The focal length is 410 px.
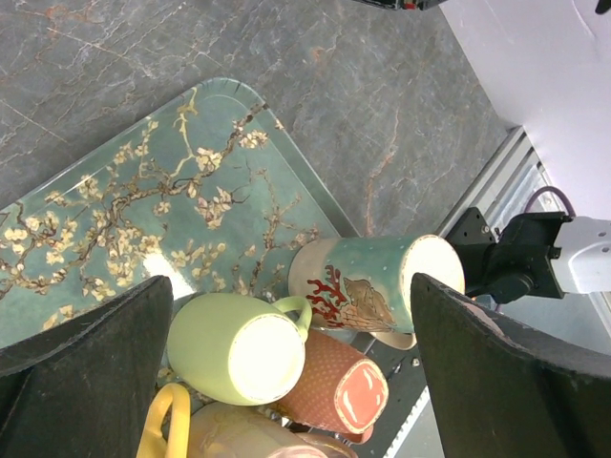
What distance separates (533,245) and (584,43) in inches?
13.07

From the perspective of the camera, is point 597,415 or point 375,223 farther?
point 375,223

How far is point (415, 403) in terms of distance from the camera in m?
0.479

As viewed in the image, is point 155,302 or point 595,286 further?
point 595,286

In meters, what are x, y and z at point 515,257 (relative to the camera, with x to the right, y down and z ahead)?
(0.213, 0.029, 0.424)

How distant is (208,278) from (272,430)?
0.447 feet

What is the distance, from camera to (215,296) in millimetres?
322

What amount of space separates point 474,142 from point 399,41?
0.186 meters

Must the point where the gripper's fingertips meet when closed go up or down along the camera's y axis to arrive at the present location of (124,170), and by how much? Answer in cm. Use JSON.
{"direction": "up", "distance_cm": 6.7}

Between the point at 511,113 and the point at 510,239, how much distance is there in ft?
1.079

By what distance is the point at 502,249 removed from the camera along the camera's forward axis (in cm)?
43.7

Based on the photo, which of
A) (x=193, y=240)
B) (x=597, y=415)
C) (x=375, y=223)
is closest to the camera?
(x=597, y=415)

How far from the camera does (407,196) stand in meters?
0.518

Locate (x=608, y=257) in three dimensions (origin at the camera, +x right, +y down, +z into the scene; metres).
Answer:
(0.271, 0.025, 0.372)

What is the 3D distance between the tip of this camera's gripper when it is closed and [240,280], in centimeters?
23.4

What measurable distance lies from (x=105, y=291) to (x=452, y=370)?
28.1 centimetres

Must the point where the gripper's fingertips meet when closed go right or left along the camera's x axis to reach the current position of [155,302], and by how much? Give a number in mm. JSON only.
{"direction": "left", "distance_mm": 42}

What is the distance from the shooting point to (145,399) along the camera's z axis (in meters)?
0.120

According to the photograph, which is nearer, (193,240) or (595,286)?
(193,240)

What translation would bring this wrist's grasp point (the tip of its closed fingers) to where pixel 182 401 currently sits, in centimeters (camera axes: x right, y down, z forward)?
(-8.1, 10.3, 13.8)

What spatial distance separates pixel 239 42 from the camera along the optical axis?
410 mm

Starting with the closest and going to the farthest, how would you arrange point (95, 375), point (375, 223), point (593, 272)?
point (95, 375)
point (593, 272)
point (375, 223)

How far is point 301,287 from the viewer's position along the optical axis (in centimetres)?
38.4

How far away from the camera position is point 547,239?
1.363ft

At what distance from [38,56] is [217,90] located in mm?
142

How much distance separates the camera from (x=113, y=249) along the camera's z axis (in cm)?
31.9

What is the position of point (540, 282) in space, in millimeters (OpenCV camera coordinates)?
(236, 54, 418)
